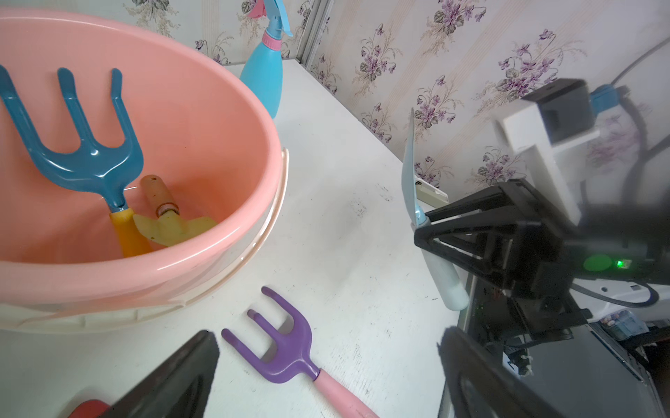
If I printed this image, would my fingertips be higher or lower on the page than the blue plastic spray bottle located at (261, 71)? lower
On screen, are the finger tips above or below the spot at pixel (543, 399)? above
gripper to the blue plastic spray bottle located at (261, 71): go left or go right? left
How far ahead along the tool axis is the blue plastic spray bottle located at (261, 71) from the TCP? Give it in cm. about 40.3 centimetres
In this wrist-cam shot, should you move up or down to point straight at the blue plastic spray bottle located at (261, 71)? up
